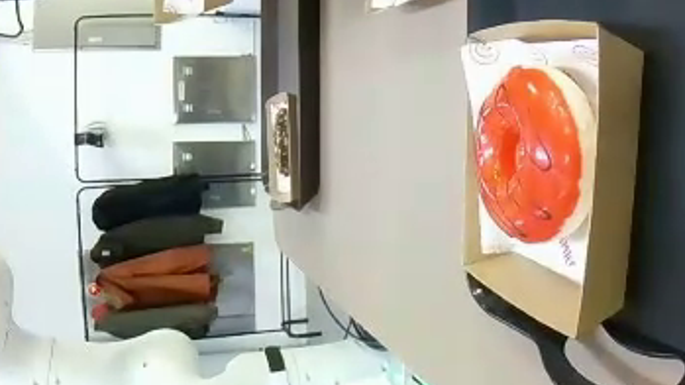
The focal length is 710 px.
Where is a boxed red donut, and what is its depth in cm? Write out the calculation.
Location: (550, 83)
Opposite edges: (552, 22), (552, 327)
Size in pixels = 327 − 22 = 305 px
Physical size ≈ 15.2 cm
Distance = focal length × physical size / size in pixels = 710 × 15.2 / 305 = 35.4 cm
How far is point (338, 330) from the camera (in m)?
4.179
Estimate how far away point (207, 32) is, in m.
4.210
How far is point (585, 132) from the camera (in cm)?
31.5
